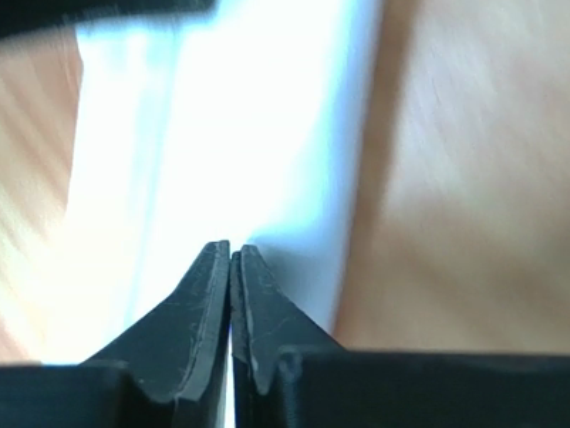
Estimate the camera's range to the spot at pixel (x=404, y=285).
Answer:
Close to 15.0 cm.
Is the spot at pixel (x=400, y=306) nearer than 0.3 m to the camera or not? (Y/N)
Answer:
Y
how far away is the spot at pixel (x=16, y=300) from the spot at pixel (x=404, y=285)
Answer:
Approximately 15.9 cm.
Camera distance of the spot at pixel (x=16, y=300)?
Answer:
I'd estimate 23.4 cm.
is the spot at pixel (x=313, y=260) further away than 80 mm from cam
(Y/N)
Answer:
Y
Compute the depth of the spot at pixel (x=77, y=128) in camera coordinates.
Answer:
19.6 cm from the camera.
